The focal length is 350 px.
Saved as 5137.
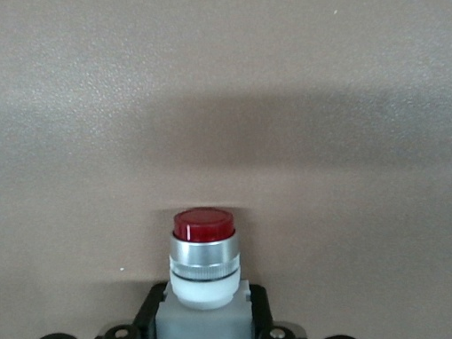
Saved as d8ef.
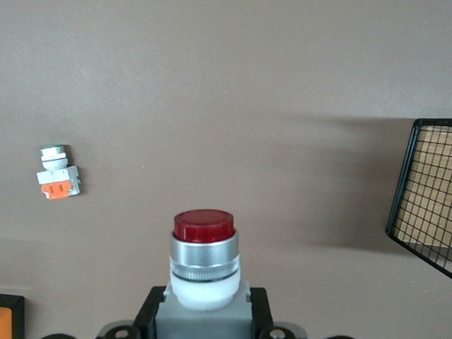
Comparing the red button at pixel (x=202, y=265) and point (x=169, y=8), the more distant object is point (x=169, y=8).
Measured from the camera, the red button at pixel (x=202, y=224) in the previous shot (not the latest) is 4.9in away.
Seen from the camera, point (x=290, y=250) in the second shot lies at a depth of 18.1in.
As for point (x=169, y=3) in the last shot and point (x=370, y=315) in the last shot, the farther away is point (x=370, y=315) in the last shot.
